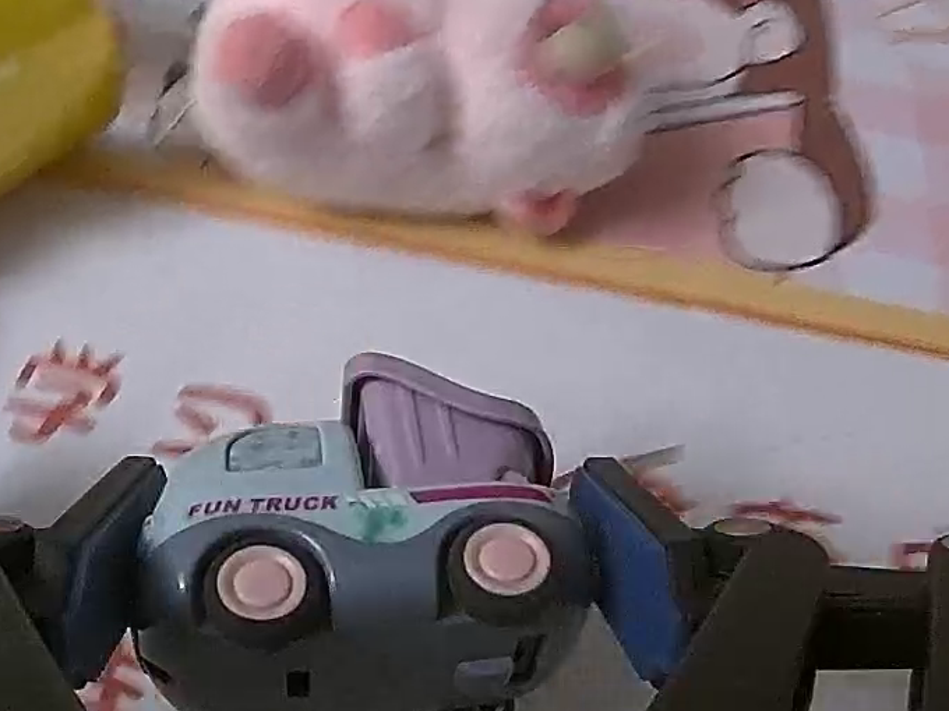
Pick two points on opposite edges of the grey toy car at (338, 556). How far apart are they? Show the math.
Real span ≈ 5.2 cm
Edge pixels: (140, 571), (587, 539)
Span in pixels = √((587 − 140)² + (571 − 539)²) = 448 px
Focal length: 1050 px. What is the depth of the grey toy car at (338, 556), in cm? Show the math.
Distance from the camera = focal length × real span / span in pixels = 1050 × 5.2 / 448 = 12.2 cm
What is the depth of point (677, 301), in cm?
24.1
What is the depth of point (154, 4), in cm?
33.4
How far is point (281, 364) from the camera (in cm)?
23.1
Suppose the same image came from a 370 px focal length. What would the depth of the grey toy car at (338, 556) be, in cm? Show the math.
Distance from the camera = focal length × real span / span in pixels = 370 × 5.2 / 448 = 4.3 cm
